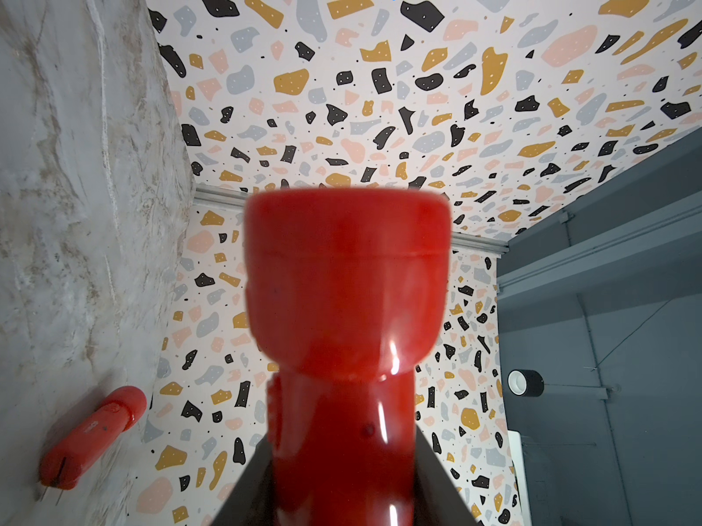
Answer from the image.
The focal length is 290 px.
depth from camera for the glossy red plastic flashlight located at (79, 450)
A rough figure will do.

11 inches

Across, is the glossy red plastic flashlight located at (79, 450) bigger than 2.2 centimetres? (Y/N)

Y

